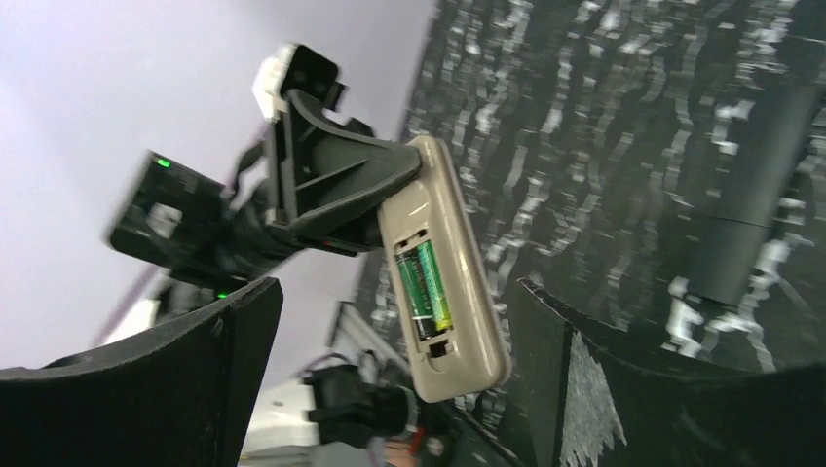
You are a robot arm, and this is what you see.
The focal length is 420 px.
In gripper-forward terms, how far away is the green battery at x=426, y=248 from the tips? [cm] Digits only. 4.6
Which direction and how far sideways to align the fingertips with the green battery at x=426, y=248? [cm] right: 1.4
